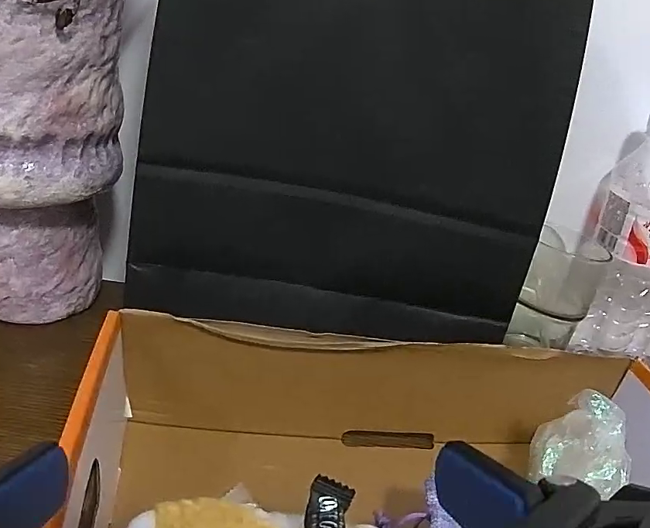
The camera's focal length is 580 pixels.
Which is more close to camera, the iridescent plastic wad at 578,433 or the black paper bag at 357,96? Going with the iridescent plastic wad.
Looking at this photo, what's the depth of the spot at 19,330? Approximately 365 mm.
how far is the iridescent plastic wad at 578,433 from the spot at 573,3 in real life approx 244 mm
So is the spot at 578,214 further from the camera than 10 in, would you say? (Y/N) Y.
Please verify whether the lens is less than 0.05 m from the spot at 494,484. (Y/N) N.
